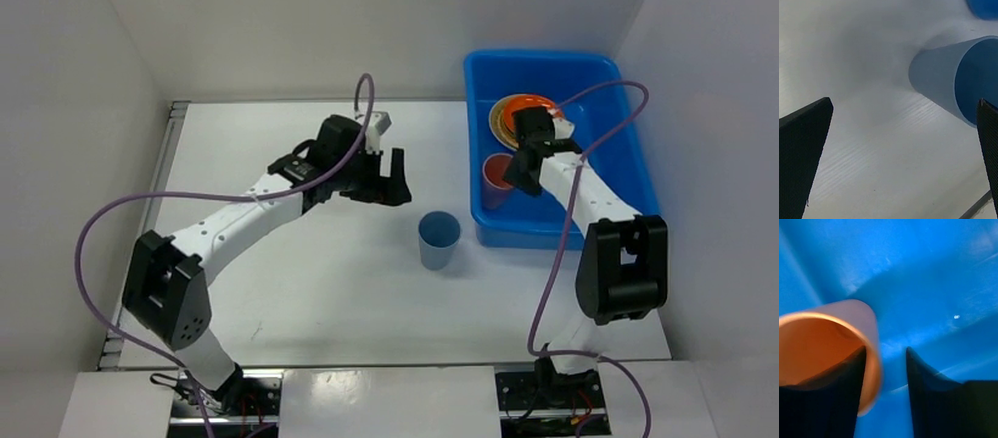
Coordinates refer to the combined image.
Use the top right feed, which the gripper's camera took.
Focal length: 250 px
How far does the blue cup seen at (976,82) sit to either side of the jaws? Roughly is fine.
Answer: Right 3 in
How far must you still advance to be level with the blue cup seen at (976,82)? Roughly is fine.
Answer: Roughly 4 in
